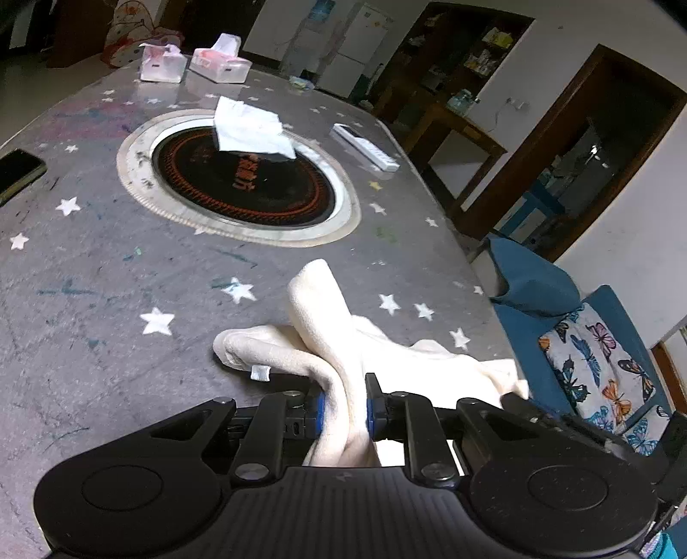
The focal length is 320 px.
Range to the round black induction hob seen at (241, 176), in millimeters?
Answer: 334mm
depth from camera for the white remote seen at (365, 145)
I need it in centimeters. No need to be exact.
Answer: 55cm
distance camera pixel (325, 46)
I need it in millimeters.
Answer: 3295mm
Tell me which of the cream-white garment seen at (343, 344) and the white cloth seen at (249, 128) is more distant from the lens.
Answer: the white cloth
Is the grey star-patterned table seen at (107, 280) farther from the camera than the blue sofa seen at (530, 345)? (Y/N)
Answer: N
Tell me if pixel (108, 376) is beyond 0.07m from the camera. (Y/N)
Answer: Y
